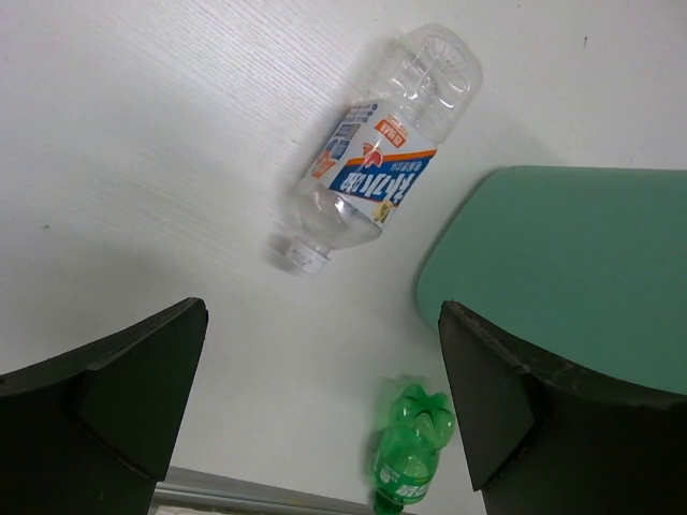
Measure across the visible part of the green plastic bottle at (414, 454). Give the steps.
True size ≈ 5.8 cm
Edges: (380, 443), (438, 462)
Apparent size = √((438 - 380)² + (462 - 443)²) = 61 px
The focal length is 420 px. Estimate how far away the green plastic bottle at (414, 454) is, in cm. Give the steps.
Distance from the camera = focal length × true size / apparent size = 420 × 5.8 / 61 = 39.9 cm
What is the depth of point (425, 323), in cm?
42.3
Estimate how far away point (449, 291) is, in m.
0.36
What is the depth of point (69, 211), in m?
0.28
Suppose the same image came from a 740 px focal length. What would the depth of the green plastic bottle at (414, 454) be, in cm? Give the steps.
Distance from the camera = focal length × true size / apparent size = 740 × 5.8 / 61 = 70.4 cm
